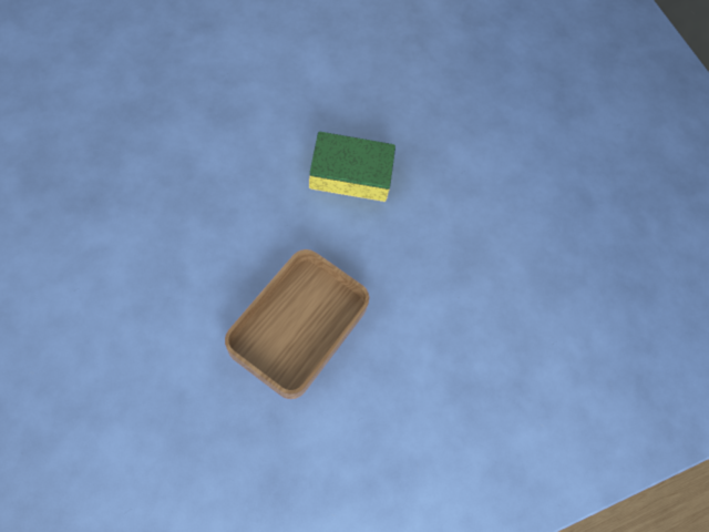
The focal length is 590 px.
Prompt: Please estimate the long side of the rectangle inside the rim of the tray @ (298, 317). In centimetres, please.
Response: 12

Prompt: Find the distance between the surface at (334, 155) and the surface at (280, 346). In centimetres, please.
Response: 21

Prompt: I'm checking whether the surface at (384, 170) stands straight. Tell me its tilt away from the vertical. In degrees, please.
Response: 90

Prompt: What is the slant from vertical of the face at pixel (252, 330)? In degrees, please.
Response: 90

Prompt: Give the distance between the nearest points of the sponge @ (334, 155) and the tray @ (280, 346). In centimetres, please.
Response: 8

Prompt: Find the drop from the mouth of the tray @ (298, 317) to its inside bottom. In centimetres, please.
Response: 2

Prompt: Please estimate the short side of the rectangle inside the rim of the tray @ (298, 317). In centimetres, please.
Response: 8

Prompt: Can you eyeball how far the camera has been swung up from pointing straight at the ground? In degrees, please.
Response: 24

